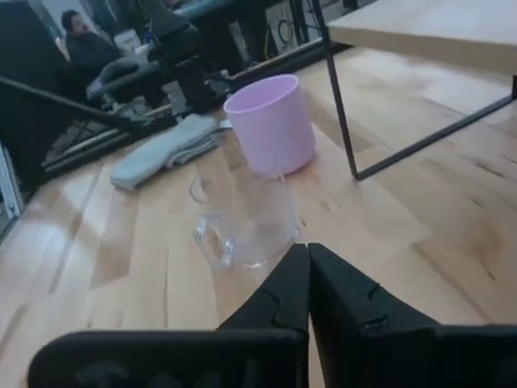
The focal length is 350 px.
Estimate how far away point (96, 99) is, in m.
0.99
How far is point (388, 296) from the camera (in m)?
0.07
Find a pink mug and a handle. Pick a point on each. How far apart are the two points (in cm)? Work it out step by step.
Pink mug: pixel (266, 111), depth: about 34.2 cm
Handle: pixel (217, 252), depth: about 33.2 cm
Offset in the image plane: about 14.4 cm
Depth offset = 34.2 - 33.2 = 1.0 cm
Distance = sqrt(offset in the image plane^2 + depth offset^2) = sqrt(14.4^2 + 1.0^2) = 14.4 cm
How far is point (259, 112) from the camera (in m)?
0.34
